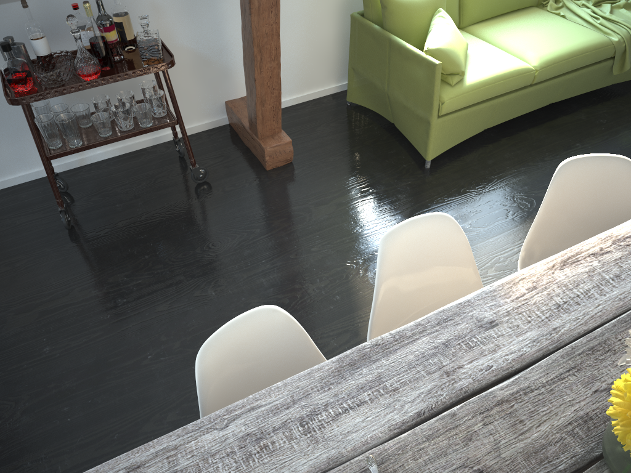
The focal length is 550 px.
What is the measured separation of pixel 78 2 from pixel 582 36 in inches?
112

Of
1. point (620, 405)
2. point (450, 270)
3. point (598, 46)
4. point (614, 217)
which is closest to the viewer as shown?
point (620, 405)

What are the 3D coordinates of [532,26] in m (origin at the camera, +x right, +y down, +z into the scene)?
(1.35, -1.30, 3.39)

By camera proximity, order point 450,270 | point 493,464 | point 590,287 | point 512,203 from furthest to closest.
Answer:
1. point 512,203
2. point 450,270
3. point 590,287
4. point 493,464

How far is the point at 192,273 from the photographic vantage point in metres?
2.56

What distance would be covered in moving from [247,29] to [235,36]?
621 millimetres

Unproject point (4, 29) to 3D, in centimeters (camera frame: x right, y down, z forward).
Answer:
(-152, -101, 267)

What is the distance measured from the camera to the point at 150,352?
2232 millimetres

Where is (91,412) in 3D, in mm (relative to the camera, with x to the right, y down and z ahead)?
(-836, 657, 2040)

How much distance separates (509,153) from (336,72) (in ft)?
4.23

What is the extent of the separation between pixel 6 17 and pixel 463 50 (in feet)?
7.63

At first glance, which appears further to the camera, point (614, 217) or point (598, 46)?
point (598, 46)

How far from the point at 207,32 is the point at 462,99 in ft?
4.89

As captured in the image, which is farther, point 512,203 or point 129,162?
point 129,162

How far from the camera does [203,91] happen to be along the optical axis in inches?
132

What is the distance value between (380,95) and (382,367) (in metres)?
2.41

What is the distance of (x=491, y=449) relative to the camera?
3.51 ft

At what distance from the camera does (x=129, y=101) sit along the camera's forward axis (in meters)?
2.78

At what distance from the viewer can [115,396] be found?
209 centimetres

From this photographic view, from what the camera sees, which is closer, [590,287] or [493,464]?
[493,464]

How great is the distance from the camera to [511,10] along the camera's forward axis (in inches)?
141

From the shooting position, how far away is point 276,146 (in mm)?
3082

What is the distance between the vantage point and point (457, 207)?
9.31 ft
